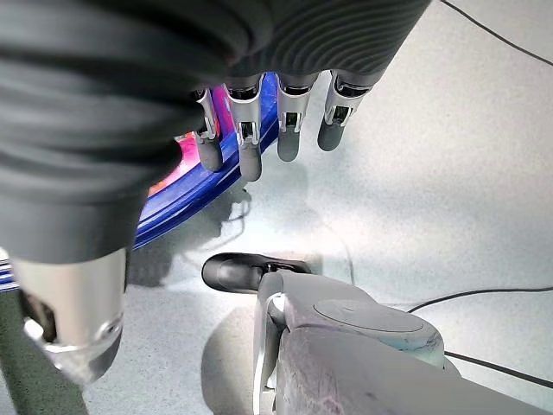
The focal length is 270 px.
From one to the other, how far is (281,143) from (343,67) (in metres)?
0.099

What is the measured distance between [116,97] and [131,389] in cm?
58.1

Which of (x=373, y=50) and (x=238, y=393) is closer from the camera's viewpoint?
(x=373, y=50)

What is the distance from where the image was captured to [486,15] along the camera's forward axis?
1.760 ft

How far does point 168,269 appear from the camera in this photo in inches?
19.56

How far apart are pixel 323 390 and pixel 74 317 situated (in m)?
0.079

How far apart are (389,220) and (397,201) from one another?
0.129ft

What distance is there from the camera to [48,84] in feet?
0.121

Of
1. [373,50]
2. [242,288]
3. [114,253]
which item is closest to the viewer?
[114,253]

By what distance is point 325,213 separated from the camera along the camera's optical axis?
517 millimetres

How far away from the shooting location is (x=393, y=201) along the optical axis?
0.525m

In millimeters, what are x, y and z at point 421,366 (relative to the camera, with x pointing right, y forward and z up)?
(58, 102, -53)

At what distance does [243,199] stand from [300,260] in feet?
0.514

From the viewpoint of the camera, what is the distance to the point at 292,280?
0.234 metres

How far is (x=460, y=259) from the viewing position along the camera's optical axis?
1.730ft

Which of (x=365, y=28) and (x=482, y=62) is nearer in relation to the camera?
(x=365, y=28)

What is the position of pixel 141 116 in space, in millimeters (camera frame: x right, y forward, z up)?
(-20, 46, 17)

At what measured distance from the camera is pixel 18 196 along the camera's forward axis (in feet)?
0.144

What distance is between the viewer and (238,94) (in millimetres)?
134

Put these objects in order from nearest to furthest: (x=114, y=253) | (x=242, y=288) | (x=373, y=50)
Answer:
(x=114, y=253) < (x=373, y=50) < (x=242, y=288)

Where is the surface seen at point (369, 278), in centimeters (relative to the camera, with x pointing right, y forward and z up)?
(20.0, 52.2, -11.1)

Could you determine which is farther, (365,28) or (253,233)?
(253,233)

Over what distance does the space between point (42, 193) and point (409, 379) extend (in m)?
0.113
